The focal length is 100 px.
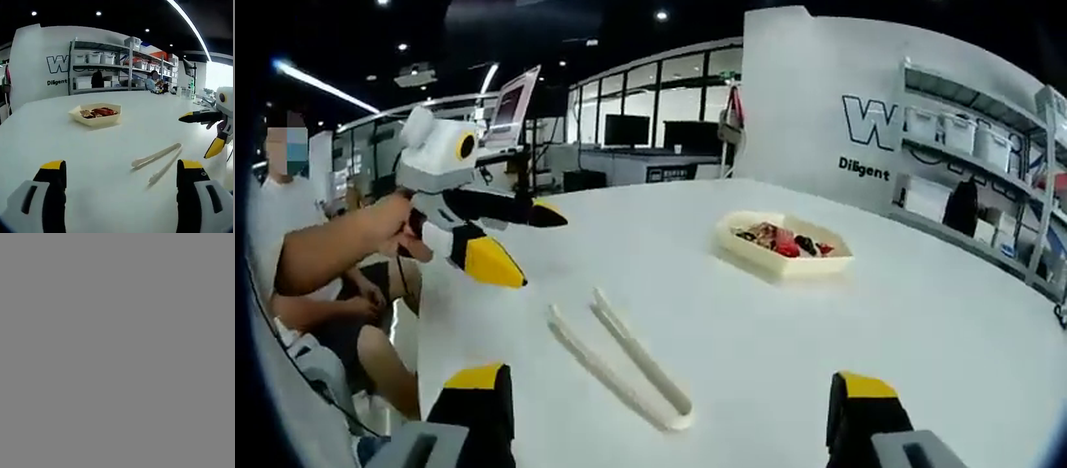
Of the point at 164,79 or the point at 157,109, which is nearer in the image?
the point at 157,109

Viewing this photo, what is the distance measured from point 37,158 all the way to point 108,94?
0.910 m

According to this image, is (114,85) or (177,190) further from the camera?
(114,85)

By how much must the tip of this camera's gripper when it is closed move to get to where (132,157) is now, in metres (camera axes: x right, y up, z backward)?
(0.029, -0.035, -0.072)

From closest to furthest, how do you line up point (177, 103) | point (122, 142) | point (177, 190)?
point (177, 190), point (122, 142), point (177, 103)

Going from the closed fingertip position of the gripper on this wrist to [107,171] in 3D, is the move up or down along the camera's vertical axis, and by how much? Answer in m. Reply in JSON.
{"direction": "down", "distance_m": 0.047}

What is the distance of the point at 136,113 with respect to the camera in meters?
0.470

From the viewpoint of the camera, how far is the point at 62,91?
2293 mm

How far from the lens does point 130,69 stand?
2324 millimetres

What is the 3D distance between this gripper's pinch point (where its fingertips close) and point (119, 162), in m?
0.073

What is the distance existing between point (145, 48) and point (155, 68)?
0.796 m

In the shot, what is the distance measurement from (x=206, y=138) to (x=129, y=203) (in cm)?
31.5

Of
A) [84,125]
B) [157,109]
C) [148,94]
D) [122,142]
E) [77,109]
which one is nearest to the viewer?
[122,142]

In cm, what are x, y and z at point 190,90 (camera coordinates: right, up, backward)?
(91.1, 32.3, -99.7)

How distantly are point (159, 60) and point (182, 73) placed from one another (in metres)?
1.810

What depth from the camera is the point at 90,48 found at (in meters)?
2.217

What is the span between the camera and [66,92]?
2365 mm

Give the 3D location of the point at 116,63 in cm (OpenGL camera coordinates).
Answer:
(-0.5, 156.6, -274.2)

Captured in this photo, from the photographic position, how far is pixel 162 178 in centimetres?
14.0

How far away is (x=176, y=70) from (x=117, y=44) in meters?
2.968

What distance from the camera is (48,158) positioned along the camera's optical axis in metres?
0.174

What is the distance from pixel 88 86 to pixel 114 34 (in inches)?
78.77

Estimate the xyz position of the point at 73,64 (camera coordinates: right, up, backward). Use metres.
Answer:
(-0.867, 1.036, -1.730)

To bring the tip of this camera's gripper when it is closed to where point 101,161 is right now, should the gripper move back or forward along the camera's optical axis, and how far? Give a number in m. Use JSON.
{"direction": "forward", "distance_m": 0.062}

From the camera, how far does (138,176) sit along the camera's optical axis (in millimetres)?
151

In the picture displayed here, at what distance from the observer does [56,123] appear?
0.346 m
